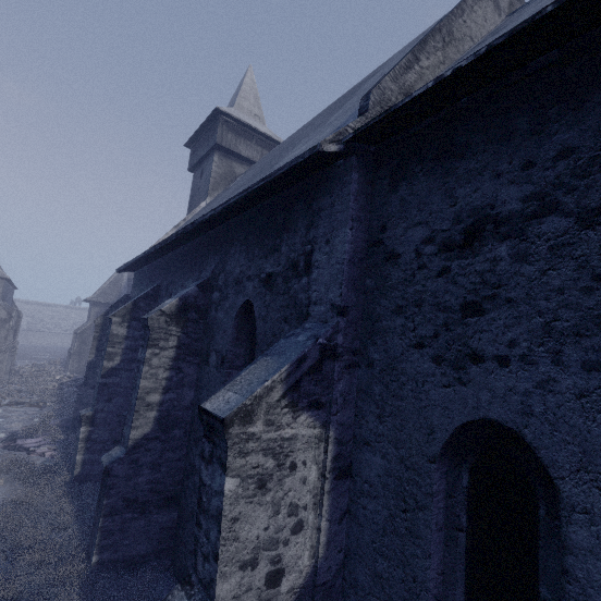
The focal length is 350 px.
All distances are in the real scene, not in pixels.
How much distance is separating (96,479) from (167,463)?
465 cm

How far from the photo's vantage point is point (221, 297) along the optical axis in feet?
23.0

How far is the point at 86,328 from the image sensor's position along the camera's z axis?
109 feet

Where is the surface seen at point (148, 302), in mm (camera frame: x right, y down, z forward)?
(-4765, 57, 10969)

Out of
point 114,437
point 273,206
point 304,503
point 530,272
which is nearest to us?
point 530,272

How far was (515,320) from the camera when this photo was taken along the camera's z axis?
9.40 ft

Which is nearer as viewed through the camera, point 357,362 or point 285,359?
point 285,359

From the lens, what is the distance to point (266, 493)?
136 inches

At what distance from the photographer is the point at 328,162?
4.62 metres

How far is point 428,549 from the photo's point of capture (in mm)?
3150

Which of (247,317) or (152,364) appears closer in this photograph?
(247,317)

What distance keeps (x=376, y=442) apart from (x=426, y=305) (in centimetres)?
160

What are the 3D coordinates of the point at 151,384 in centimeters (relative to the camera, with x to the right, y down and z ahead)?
(-294, 167, 690)

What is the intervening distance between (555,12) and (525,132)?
2.67ft

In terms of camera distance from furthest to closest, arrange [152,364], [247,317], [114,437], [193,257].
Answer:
[114,437], [193,257], [152,364], [247,317]

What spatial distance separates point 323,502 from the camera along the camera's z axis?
3.80 metres

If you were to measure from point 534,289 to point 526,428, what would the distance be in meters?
1.10

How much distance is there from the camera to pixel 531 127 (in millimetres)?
3006

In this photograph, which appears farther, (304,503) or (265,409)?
(304,503)

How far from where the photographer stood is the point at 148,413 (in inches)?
269

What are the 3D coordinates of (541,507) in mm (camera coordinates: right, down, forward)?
(1877, 1615, 2683)

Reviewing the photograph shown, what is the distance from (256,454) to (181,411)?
434 centimetres

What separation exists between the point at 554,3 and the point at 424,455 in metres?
3.73
